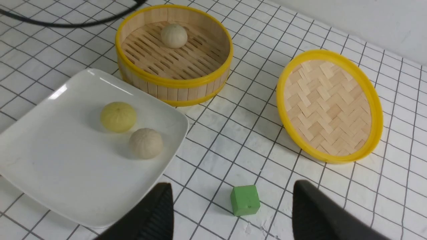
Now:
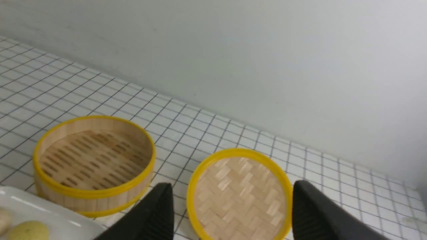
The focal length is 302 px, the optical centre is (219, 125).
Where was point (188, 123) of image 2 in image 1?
[266, 21]
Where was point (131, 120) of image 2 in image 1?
[207, 12]
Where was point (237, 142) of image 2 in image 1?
[320, 46]
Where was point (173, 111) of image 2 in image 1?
[250, 6]
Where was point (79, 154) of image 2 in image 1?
[157, 44]
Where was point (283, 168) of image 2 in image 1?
[373, 79]
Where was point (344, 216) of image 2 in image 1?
on the gripper
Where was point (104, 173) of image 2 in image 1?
[183, 65]
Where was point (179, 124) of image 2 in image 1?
[256, 21]
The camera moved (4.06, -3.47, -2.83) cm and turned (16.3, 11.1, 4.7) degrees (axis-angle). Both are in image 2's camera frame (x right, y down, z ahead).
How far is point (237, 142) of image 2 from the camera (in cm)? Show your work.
Same point in image 1: (320, 46)
Lens distortion: small
Corrected for the turn = (320, 46) rotated by (-16.3, -11.1, -4.7) degrees = (253, 130)
Parallax in x = 253 − 237 = 16 px
Pixels from centre = 253 − 219 = 34 px
Depth = (focal length × move right − pixels from centre × move ahead) / parallax = (302 × 4.06 − 34 × (-2.83)) / 16 = (1226.12 − (-96.22)) / 16 = 1322.34 / 16 = 82.6 cm
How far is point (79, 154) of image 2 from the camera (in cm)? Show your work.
Same point in image 1: (157, 44)
Lens distortion: small
Corrected for the turn = (157, 44) rotated by (-16.3, -11.1, -4.7) degrees = (92, 138)
Parallax in y = 138 − 154 = -16 px
Pixels from centre = 138 − 125 = 13 px
Depth = (focal length × move down − pixels from centre × move ahead) / parallax = (302 × (-3.47) − 13 × (-2.83)) / (-16) = (-1047.94 − (-36.79)) / (-16) = -1011.15 / (-16) = 63.2 cm
